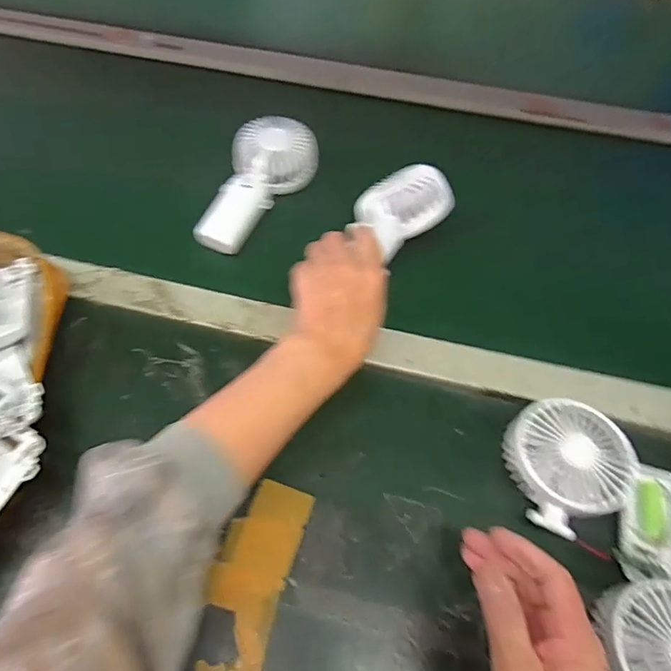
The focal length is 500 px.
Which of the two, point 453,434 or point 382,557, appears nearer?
point 382,557

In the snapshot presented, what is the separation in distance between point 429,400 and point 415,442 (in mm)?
41

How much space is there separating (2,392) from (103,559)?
18.9cm

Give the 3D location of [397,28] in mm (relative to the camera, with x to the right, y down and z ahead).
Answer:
(106, -561, 934)

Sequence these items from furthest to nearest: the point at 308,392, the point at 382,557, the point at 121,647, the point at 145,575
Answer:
the point at 382,557
the point at 308,392
the point at 145,575
the point at 121,647

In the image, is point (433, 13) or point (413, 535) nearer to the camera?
point (413, 535)

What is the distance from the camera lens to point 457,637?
1.243 ft

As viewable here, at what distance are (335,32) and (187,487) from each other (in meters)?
0.915

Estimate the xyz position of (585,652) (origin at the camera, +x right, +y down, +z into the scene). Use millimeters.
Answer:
(135, 176, 298)

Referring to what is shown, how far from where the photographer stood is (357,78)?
2.252ft

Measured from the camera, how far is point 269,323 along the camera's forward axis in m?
0.487

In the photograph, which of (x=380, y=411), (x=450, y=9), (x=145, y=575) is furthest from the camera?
(x=450, y=9)

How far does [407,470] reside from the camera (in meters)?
0.435

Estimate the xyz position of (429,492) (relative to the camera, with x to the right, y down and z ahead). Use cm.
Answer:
(7.4, 13.1, 42.8)

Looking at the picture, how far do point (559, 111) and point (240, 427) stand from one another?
0.618m

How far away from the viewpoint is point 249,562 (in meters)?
0.379

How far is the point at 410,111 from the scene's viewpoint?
720 millimetres

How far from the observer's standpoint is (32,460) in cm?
34.1

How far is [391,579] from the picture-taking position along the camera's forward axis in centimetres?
39.2

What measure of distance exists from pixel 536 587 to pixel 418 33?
93.6cm

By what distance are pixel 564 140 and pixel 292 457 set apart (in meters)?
0.577

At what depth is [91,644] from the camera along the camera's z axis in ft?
0.680

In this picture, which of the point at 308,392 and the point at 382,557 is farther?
the point at 382,557
